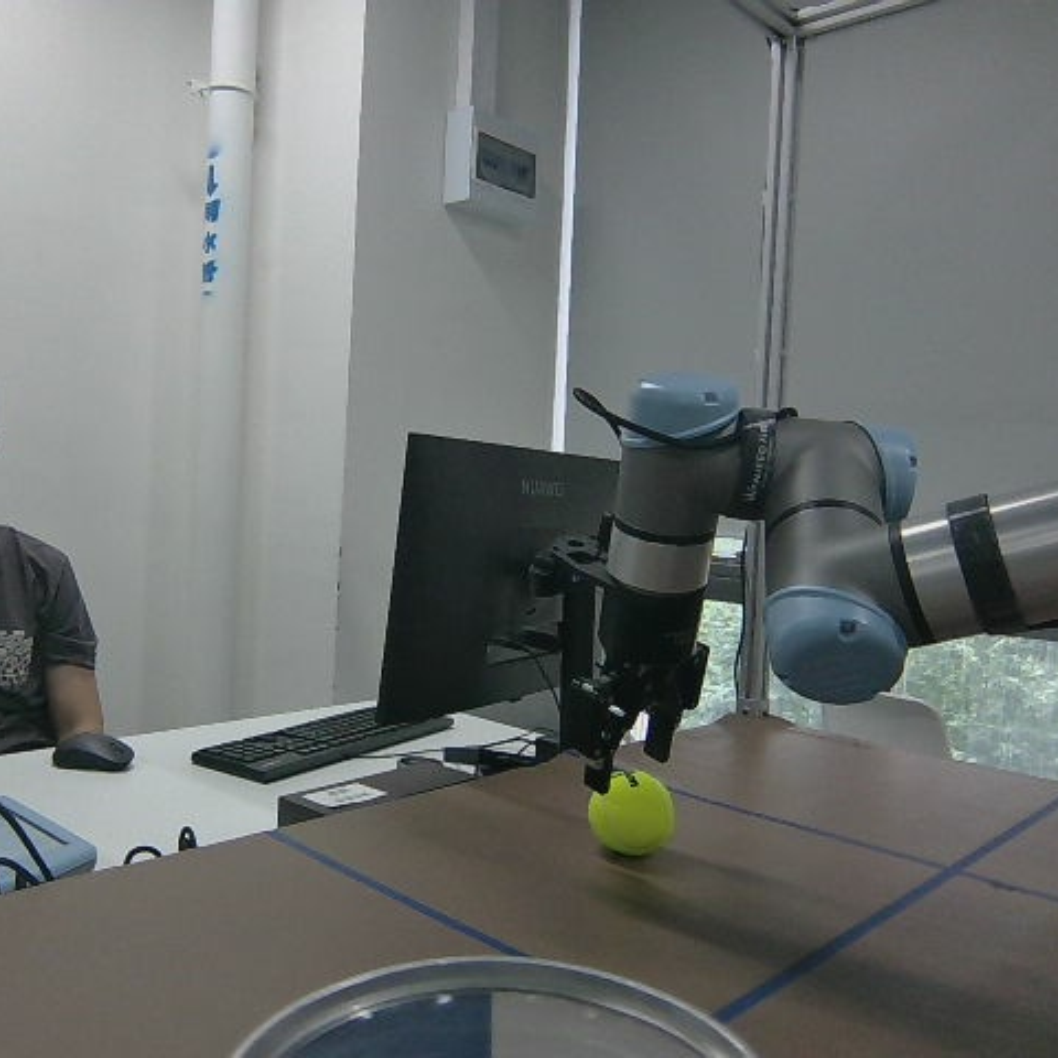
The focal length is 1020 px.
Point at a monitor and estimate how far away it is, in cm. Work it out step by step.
Position in the image: (472, 640)
Opposite edges: (483, 704), (513, 448)
Span in pixels = √((513 − 483)² + (704 − 448)²) = 258 px
True span ≈ 31.3 cm
Depth = focal length × true span / span in pixels = 1020 × 31.3 / 258 = 123.7 cm
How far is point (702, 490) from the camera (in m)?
0.699
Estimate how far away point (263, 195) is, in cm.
267.6
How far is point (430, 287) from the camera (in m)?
2.670
